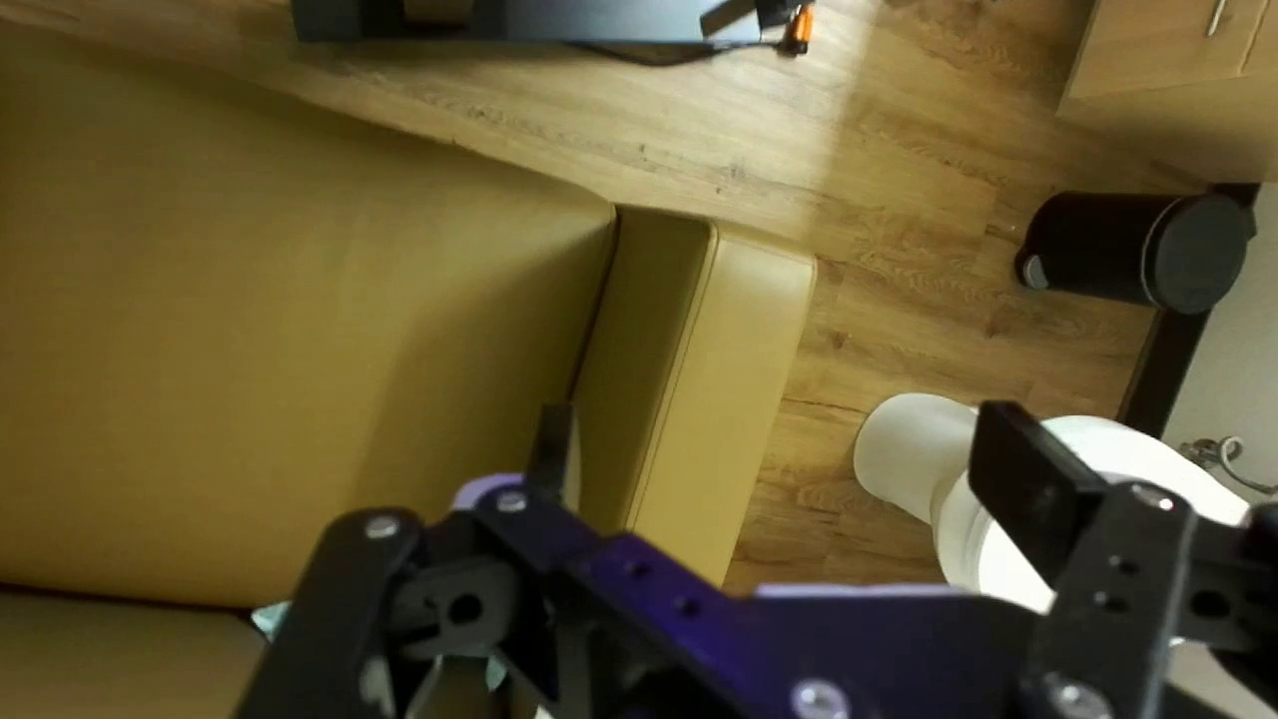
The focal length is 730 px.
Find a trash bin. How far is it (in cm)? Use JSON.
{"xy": [1133, 248], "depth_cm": 125.2}
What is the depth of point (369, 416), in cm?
71.4
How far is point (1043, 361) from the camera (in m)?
1.567
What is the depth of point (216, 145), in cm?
63.5
